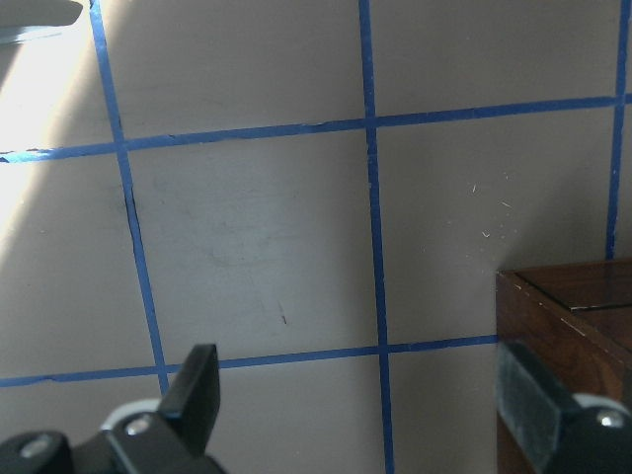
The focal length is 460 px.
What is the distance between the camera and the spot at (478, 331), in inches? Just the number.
19.4

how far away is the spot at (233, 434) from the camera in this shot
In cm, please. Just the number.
51.6

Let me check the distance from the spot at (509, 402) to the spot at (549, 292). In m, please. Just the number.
0.314

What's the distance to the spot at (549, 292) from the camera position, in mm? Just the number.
409

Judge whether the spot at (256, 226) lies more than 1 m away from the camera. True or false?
False.

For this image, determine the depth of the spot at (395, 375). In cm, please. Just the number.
50.3

